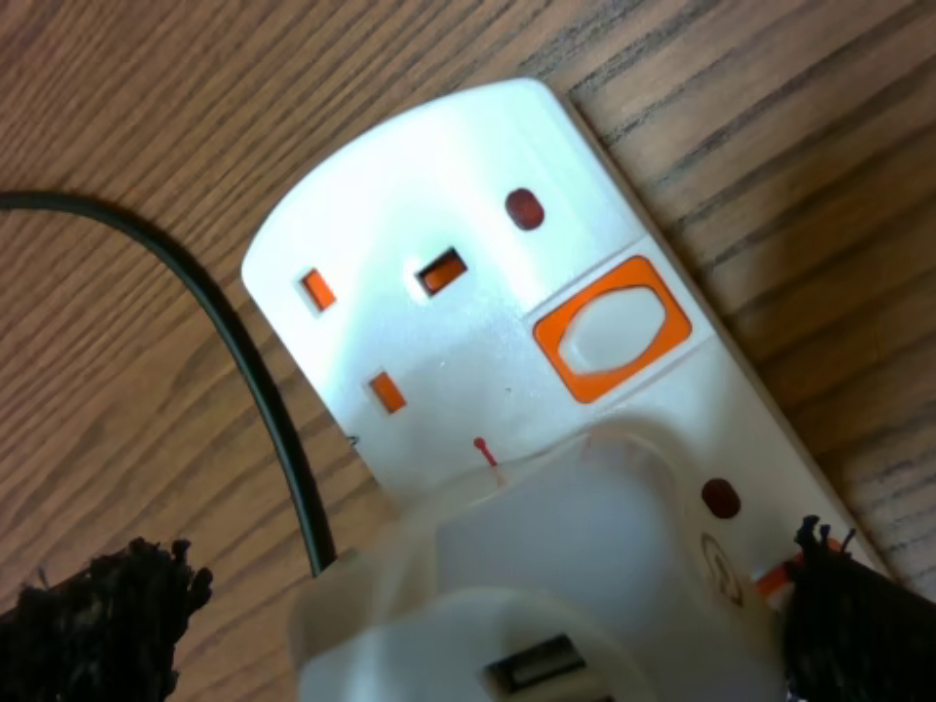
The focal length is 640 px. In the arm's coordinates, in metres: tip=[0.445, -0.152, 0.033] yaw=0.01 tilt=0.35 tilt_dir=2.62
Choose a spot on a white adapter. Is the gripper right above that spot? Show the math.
White adapter: pixel (482, 303)
Spot straight below the gripper: (490, 580)
Gap right in the picture ~ -0.007 m
Gap up in the picture ~ 0.039 m
Picture right, in the arm's axes = (cos(yaw), sin(yaw)) = (cos(0.01), sin(0.01)) = (1.000, 0.010)
Picture up, in the arm's axes = (-sin(yaw), cos(yaw)) = (-0.010, 1.000)
Move = gap right * picture right + gap up * picture up = -0.007 * (1.000, 0.010) + 0.039 * (-0.010, 1.000) = (-0.007, 0.039) m
Goal = tip + move = (0.445, -0.152) + (-0.007, 0.039) = (0.438, -0.113) m
Length of the move = sqrt((-0.007)**2 + 0.039**2) = 0.040 m
Lined up (within 0.02 m)? 0.040 >= 0.02, so no
